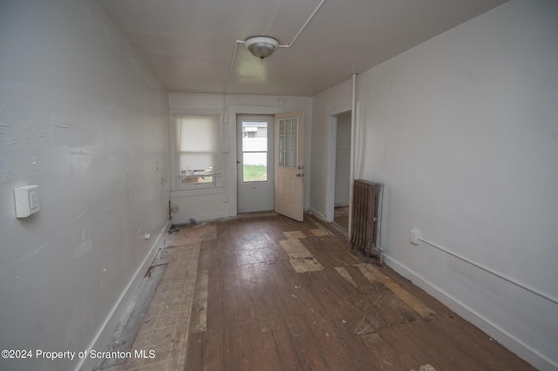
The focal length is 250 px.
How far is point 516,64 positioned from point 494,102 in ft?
0.83

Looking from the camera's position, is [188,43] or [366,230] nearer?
[188,43]

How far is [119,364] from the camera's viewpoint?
1.63 meters

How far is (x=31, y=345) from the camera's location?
43.2 inches

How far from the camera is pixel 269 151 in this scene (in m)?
5.31

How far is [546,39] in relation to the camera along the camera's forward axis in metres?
1.54

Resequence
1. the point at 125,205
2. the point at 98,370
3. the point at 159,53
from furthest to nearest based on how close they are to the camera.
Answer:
1. the point at 159,53
2. the point at 125,205
3. the point at 98,370

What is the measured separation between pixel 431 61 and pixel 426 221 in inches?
59.0

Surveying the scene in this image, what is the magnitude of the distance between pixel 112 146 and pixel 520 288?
3.12 m

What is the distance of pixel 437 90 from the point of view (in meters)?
2.27

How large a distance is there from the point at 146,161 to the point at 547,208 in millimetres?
3523

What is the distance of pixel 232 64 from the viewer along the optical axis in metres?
3.00

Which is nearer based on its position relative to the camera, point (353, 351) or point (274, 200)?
point (353, 351)

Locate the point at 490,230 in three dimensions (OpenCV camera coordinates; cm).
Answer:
(159, 34, 190)

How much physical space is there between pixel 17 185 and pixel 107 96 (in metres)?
1.09

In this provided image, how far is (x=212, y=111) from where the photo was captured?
15.3ft

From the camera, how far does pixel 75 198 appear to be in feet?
4.78

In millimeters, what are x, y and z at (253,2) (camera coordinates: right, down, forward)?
(-179, -1277, 1759)

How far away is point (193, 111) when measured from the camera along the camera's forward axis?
15.0 ft

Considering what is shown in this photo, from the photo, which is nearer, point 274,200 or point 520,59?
point 520,59

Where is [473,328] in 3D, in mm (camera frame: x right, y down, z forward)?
(1515, 1115, 1965)

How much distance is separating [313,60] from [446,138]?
164cm

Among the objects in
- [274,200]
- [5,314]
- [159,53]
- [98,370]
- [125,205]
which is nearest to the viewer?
[5,314]
